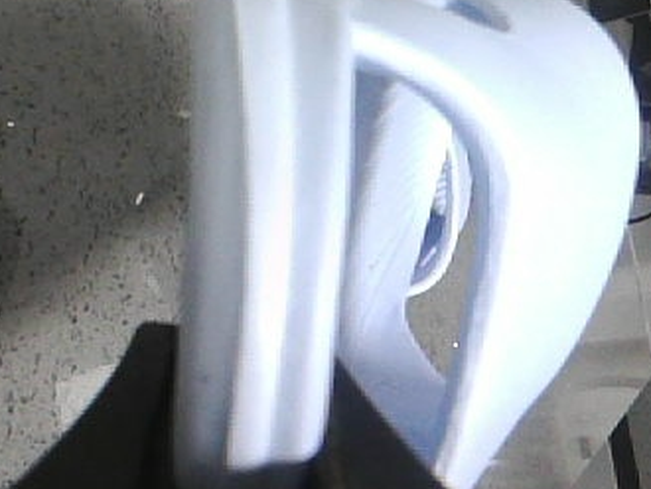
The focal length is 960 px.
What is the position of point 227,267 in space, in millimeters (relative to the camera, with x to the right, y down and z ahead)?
(-10, 2, 97)

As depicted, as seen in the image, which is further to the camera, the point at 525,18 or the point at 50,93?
the point at 50,93

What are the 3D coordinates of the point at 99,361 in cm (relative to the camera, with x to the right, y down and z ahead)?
(-7.3, 3.8, 31.0)

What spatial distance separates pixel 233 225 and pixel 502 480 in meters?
0.573

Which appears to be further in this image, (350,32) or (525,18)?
(525,18)

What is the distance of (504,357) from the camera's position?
149 mm

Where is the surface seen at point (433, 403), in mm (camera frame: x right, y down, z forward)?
(19, 28, 176)

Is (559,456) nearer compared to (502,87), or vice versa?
(502,87)

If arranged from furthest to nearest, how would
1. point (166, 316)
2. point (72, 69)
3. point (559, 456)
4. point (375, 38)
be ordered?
1. point (559, 456)
2. point (166, 316)
3. point (72, 69)
4. point (375, 38)

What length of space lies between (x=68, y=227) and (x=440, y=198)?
0.121 m

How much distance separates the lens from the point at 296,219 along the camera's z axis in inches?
3.89

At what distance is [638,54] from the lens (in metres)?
0.542

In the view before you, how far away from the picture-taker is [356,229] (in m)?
0.180

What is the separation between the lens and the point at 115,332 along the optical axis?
31.9cm

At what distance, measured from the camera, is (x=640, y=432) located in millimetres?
1156

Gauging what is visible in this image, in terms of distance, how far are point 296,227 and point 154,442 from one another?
0.025 meters

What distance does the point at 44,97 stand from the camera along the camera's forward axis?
11.88 inches

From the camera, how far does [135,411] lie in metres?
0.096

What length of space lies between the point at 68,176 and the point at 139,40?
0.071 meters

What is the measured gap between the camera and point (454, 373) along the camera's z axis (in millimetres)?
149

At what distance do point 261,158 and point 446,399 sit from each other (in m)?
0.067

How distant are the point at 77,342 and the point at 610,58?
0.195 meters

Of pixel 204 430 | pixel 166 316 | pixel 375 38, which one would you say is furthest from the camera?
pixel 166 316
